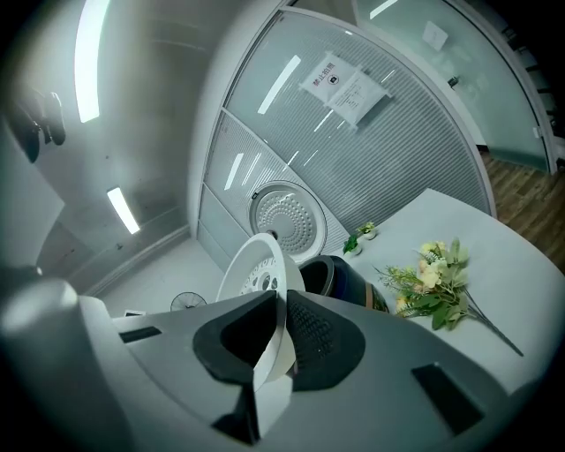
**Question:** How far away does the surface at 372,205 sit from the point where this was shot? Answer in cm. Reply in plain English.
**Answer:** From the lens, the surface at 372,205 is about 78.4 cm away.

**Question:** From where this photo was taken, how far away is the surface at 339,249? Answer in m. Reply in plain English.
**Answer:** In camera coordinates, the surface at 339,249 has a depth of 0.697 m.

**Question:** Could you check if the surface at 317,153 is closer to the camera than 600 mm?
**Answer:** No.

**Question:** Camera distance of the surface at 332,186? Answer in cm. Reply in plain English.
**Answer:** Along the camera's viewing axis, the surface at 332,186 is 86.6 cm out.

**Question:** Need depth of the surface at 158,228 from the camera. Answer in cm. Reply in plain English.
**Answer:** Measured from the camera, the surface at 158,228 is 254.0 cm away.

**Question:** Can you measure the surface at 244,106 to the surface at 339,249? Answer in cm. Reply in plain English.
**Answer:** The surface at 244,106 and the surface at 339,249 sit about 122.9 cm from each other.

